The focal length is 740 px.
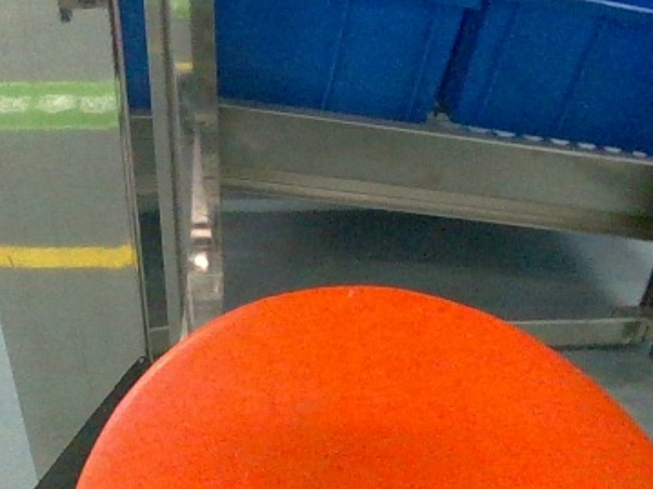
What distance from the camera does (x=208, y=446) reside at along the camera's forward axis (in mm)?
72

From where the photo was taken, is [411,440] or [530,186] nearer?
[411,440]

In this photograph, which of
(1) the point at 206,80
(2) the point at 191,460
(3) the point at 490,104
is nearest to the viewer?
(2) the point at 191,460

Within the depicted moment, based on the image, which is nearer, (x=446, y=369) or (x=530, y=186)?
(x=446, y=369)

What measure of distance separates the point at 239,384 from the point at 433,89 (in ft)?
2.666

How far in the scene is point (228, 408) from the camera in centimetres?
7.5

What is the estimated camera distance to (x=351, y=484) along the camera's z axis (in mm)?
69

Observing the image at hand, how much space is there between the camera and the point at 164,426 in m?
0.074

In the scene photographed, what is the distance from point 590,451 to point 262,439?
0.107 ft

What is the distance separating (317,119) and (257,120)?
0.066 meters

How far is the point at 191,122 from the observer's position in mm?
680

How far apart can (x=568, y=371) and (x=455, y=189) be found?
0.810 m

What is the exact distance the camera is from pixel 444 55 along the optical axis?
0.832m

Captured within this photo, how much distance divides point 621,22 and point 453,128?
0.215 meters

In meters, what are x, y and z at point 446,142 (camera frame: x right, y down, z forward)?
(0.133, -0.116, 0.839)

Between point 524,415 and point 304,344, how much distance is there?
24mm

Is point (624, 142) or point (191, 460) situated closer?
point (191, 460)

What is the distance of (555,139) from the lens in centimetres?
92.3

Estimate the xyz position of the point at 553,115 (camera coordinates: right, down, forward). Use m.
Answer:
(0.271, -0.157, 0.904)

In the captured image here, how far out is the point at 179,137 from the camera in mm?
685

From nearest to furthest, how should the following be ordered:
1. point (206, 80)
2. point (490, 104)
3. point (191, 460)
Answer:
point (191, 460) → point (206, 80) → point (490, 104)

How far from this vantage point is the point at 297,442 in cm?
7.2

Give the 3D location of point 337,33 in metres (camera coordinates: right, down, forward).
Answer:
(0.010, -0.232, 0.797)
